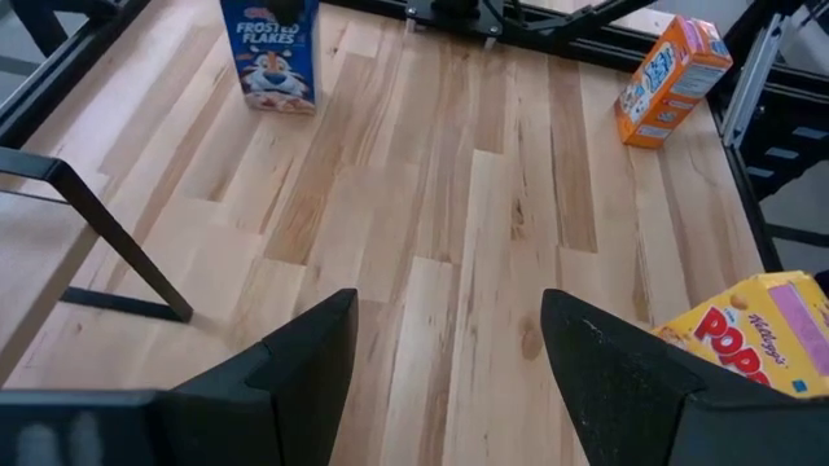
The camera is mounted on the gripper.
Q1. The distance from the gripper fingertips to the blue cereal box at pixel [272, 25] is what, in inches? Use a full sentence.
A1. Right now, the blue cereal box at pixel [272, 25] is 13.6 in from the gripper tips.

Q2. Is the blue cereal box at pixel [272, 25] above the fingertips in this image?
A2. Yes.

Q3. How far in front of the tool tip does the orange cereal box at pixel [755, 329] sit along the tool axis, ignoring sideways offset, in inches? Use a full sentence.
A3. The approach-axis offset between the TCP and the orange cereal box at pixel [755, 329] is 5.5 in.

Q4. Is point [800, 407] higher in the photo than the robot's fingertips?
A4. No.

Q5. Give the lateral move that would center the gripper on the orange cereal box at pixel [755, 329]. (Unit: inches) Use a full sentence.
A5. Measured left/right from the fingertips, the orange cereal box at pixel [755, 329] sits 8.3 in to the right.

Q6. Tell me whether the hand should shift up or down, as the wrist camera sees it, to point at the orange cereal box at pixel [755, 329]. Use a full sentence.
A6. To line up on the orange cereal box at pixel [755, 329], the camera view shows the gripper should go down.

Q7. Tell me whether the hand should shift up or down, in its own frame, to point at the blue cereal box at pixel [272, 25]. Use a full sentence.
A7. For pointing at the blue cereal box at pixel [272, 25], the required vertical shift in the gripper frame is up.

